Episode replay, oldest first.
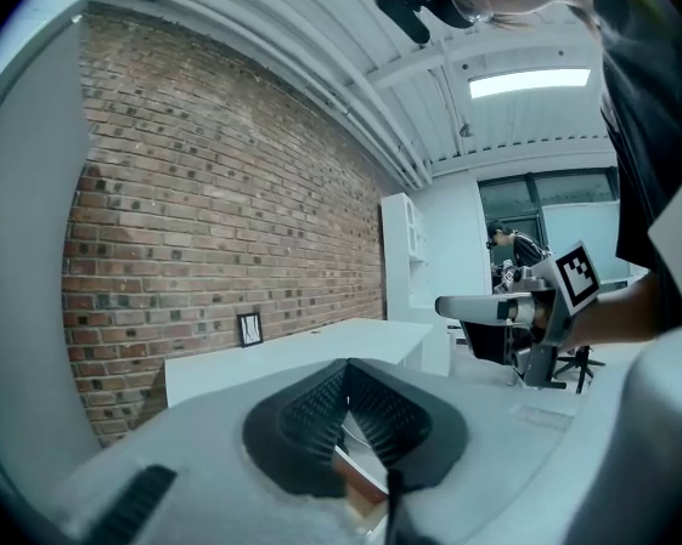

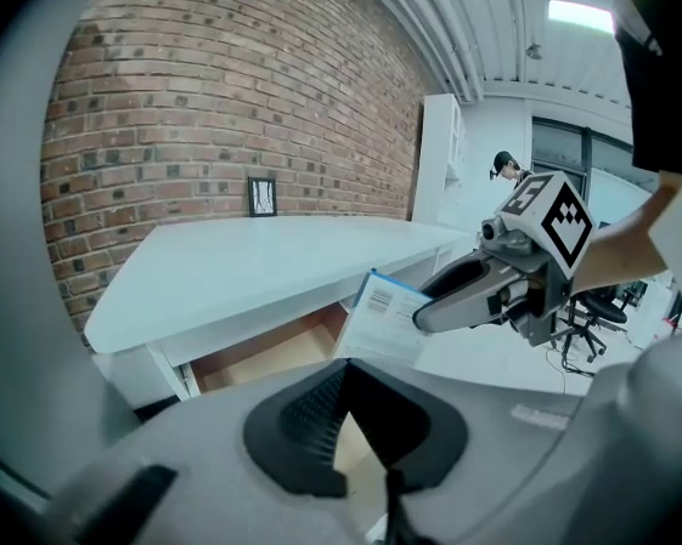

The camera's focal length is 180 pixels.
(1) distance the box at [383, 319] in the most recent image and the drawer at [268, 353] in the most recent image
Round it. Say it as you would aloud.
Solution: twenty-seven centimetres
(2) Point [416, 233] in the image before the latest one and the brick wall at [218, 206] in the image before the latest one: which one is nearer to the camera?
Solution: the brick wall at [218, 206] in the image before the latest one
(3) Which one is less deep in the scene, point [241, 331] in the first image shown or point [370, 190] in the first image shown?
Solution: point [241, 331] in the first image shown
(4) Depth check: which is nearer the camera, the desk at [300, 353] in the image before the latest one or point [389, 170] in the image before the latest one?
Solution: the desk at [300, 353] in the image before the latest one
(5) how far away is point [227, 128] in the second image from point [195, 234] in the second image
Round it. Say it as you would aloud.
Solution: forty-five centimetres
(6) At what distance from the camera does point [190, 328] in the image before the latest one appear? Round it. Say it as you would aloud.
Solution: sixty-one centimetres
